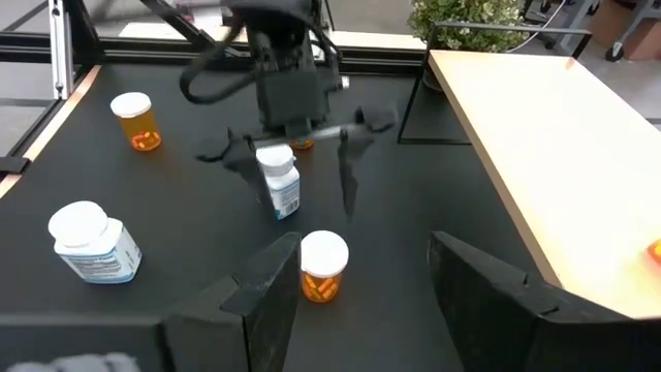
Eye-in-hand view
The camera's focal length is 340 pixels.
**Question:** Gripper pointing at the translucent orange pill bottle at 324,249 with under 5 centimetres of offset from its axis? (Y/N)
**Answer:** N

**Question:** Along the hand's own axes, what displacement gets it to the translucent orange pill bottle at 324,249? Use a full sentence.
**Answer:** Move 1.7 centimetres to the left, 10.1 centimetres down and 16.5 centimetres forward.

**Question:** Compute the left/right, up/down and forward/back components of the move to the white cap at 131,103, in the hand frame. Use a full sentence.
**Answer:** In the end effector's own frame, reaching the white cap at 131,103 takes a move of 26.7 centimetres to the left, 0.6 centimetres up and 33.7 centimetres forward.

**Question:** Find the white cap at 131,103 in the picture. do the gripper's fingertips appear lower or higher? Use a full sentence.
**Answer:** The gripper's fingertips are lower in the picture.

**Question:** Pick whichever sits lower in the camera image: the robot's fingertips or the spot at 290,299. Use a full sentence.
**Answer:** In the camera image, the spot at 290,299 appears lower than the robot's fingertips.

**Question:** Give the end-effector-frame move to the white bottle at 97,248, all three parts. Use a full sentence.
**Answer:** The end effector reaches the white bottle at 97,248 with its fingertips after moving 21.6 centimetres to the left, 9.6 centimetres down and 15.6 centimetres forward.

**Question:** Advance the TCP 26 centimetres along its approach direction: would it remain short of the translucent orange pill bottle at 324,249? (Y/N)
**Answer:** N

